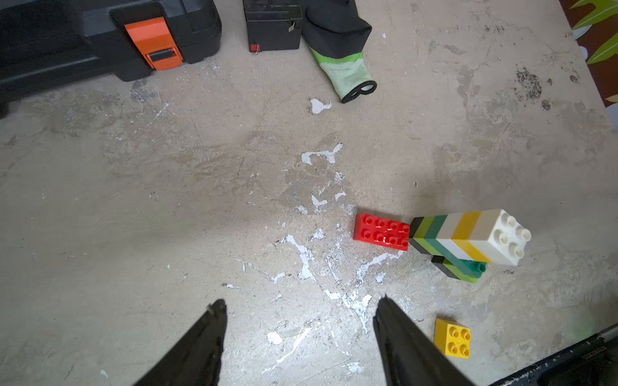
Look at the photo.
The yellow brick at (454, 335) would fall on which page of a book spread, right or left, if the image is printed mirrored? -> left
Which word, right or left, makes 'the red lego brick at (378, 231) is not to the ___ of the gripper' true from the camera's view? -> left
